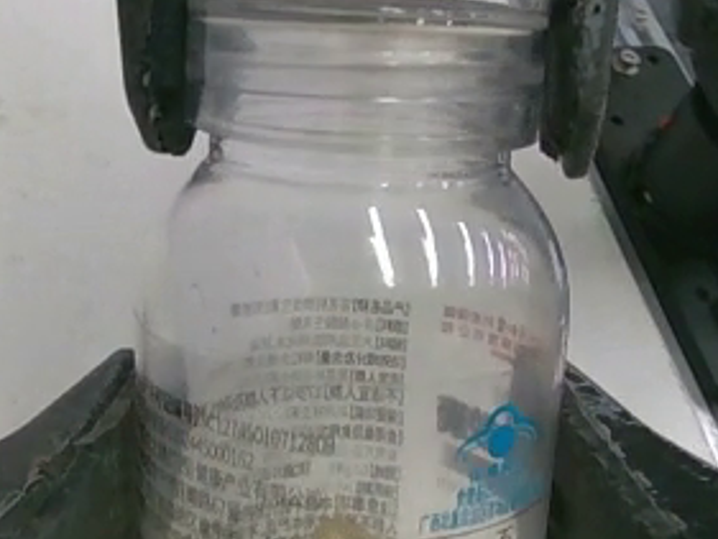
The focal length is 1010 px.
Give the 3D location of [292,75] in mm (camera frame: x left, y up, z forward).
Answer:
(6, 19, 95)

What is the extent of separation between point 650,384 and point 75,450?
1.152ft

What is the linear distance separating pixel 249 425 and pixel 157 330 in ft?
0.05

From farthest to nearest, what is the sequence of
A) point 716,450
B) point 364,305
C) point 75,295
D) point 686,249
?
point 686,249
point 716,450
point 75,295
point 364,305

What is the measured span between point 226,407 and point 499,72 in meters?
0.04

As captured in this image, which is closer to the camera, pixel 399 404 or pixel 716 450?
pixel 399 404

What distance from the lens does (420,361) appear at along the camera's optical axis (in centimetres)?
9.8

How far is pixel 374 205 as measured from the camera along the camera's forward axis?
0.10 m

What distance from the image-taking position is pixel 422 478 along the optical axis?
100mm

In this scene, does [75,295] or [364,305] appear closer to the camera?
[364,305]

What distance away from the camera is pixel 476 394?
101 mm

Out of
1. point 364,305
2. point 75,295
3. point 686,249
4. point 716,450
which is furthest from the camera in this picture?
point 686,249

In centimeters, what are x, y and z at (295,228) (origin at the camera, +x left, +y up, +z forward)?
(0.6, 0.4, 9.8)

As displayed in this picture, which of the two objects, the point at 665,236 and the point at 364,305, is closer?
the point at 364,305

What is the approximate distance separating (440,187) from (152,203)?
0.32 meters

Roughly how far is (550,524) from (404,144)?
0.174 feet

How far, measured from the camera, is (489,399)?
3.99 inches

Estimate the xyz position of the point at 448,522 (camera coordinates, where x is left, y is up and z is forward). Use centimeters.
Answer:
(-0.9, -2.6, 10.2)

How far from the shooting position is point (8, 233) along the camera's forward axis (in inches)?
15.21

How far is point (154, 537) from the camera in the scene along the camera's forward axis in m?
0.11

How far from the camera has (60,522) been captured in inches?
3.57

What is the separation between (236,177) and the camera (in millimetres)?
101
